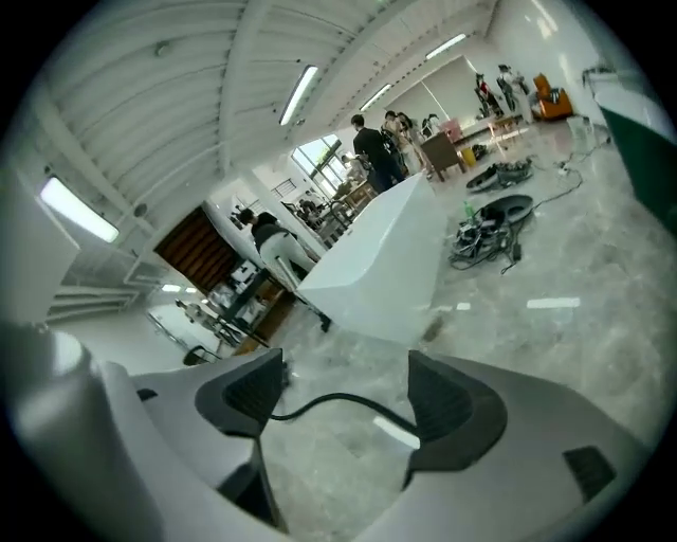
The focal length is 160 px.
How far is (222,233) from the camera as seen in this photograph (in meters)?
3.300

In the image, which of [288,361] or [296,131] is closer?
[288,361]

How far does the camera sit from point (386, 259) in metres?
0.733

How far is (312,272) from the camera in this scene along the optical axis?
1246mm

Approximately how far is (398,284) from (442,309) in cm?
38.7

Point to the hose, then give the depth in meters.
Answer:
(336, 397), 0.918 meters

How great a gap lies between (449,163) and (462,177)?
0.342m

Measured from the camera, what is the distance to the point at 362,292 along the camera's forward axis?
68.8 cm

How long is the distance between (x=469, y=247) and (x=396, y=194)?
73.1 centimetres

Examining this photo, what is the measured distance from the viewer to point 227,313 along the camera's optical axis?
1.997 metres

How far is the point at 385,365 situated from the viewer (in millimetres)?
884

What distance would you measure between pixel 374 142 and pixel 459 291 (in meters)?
2.384

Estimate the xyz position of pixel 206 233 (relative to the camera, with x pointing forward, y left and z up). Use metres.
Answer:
(2.990, 3.087, 0.913)

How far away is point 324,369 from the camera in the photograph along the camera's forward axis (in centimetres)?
119.5

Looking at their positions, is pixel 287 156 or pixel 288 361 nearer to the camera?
pixel 288 361

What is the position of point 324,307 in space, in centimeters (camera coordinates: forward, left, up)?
(117.8, 12.6, -25.8)

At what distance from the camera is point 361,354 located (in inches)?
42.50
